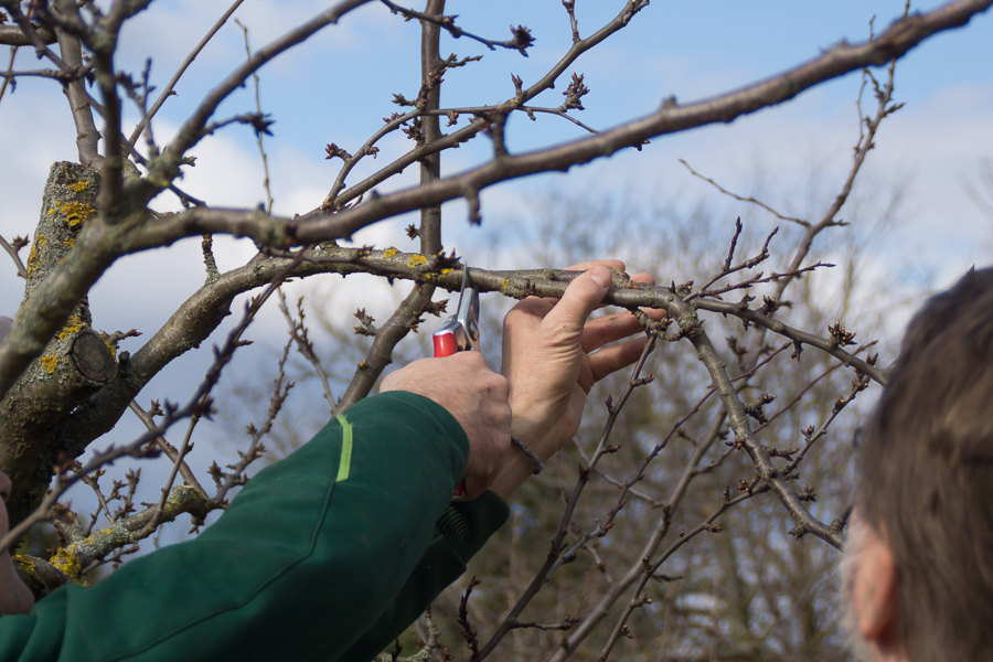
**What distance is there between point (896, 488) and the pruning shears near (459, 335)?
(a) 24.8in
(b) 15.2in**
(b) 15.2in

**Which is the far one, the pruning shears near (459, 335) or point (946, 436)?
(a) the pruning shears near (459, 335)
(b) point (946, 436)**
(a) the pruning shears near (459, 335)

**How far off is point (953, 448) from point (429, 488)?
(a) 47.4in
(b) 11.2in
(c) 23.1in
(d) 5.5in**
(b) 11.2in

**What is the distance between the camera and point (429, 488)?
(a) 45.2in
(b) 10.2in
(c) 21.5in**
(c) 21.5in

**What's the depth of point (896, 488) in this frame?
(a) 9.1in
(b) 16.6in
(c) 30.3in**
(b) 16.6in

